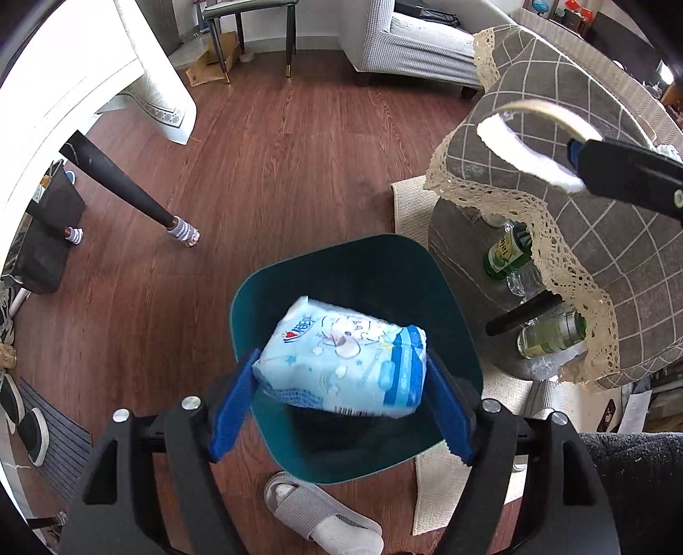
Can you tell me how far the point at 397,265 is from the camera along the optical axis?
319 mm

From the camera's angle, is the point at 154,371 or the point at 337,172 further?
the point at 337,172

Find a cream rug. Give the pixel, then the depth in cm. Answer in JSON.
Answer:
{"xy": [436, 491], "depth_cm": 38.9}

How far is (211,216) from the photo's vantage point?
0.602 metres

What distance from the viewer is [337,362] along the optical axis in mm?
96

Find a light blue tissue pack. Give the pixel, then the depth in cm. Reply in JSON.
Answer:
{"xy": [342, 367], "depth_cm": 9.4}

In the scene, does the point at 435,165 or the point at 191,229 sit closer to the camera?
the point at 435,165

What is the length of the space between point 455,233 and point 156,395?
71.2 centimetres

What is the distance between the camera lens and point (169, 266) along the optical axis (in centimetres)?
54.5

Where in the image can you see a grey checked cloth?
(598, 239)

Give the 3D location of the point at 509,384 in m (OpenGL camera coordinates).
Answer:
(0.399, -0.239, -0.489)

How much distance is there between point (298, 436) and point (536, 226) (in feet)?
1.202

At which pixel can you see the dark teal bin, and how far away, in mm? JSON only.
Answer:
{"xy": [342, 265], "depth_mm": 309}

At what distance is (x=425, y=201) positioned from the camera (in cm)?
61.3

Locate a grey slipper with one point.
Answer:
(320, 517)

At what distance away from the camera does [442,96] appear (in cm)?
92.4

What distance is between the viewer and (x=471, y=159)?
0.729 feet

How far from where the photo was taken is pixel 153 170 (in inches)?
26.05

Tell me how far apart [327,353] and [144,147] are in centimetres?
112.1

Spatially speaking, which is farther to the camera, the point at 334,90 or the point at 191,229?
the point at 334,90

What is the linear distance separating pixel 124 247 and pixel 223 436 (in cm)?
76.2

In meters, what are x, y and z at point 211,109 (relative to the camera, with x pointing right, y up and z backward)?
(-0.514, 0.696, -0.794)

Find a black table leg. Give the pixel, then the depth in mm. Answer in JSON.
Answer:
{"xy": [128, 188], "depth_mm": 326}
